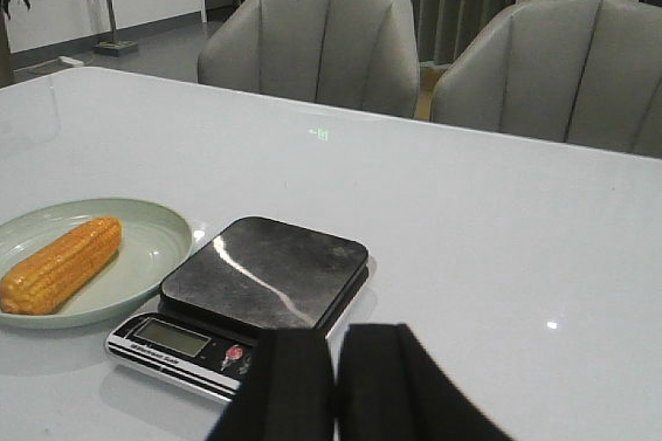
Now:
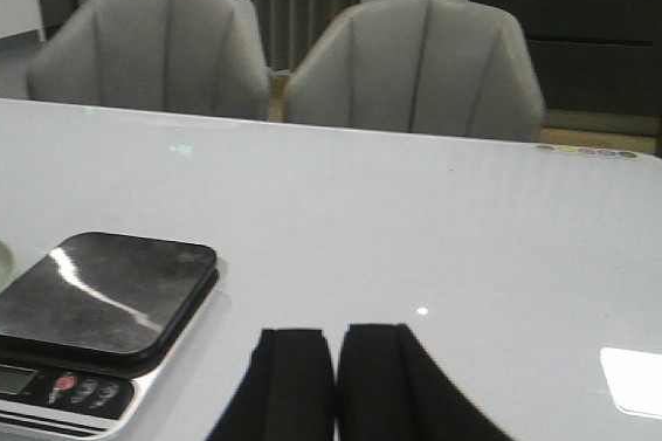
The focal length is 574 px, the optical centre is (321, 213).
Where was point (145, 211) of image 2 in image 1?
[299, 200]
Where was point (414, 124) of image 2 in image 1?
[570, 134]
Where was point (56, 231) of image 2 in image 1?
[223, 210]
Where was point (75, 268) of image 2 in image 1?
[243, 249]
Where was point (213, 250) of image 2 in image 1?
[365, 248]
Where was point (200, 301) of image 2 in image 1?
[351, 295]
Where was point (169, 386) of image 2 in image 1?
hidden
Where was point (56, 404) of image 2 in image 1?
[226, 371]
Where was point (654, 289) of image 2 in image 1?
out of view
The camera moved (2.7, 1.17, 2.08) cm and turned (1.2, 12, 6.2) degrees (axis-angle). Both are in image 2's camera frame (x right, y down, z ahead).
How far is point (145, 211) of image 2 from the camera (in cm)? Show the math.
Same point in image 1: (299, 200)
Lens distortion: small
Without the rotation = (299, 200) rotated by (-1.2, -12, -6.2) degrees = (175, 221)
Disparity in x = 175 − 145 = 30 px
Pixels from centre = 175 − 321 = -146 px
Depth = (focal length × move right − pixels from centre × move ahead) / disparity = (574 × 2.7 − (-146) × 2.08) / 30 = (1549.8 − (-303.68)) / 30 = 1853.48 / 30 = 61.8 cm
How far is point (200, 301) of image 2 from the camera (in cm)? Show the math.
Same point in image 1: (351, 295)
Lens distortion: small
Without the rotation = (351, 295) rotated by (-1.2, -12, -6.2) degrees = (240, 311)
Disparity in x = 240 − 200 = 40 px
Pixels from centre = 240 − 321 = -81 px
Depth = (focal length × move right − pixels from centre × move ahead) / disparity = (574 × 2.7 − (-81) × 2.08) / 40 = (1549.8 − (-168.48)) / 40 = 1718.28 / 40 = 43.0 cm
